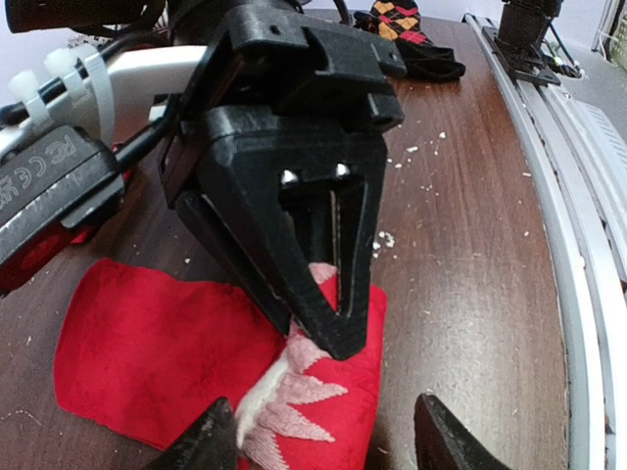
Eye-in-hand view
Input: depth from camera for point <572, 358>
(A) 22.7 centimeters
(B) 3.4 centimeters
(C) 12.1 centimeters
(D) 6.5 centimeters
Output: (C) 12.1 centimeters
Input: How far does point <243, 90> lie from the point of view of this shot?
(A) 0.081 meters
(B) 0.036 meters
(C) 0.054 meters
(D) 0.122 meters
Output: (A) 0.081 meters
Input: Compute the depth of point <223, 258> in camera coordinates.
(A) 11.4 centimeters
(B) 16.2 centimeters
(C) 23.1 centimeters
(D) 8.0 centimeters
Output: (A) 11.4 centimeters
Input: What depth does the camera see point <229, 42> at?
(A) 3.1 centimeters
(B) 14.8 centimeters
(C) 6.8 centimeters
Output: (C) 6.8 centimeters
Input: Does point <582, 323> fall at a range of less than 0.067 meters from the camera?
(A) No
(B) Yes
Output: (A) No
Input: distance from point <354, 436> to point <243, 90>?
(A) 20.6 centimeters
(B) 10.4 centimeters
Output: (B) 10.4 centimeters
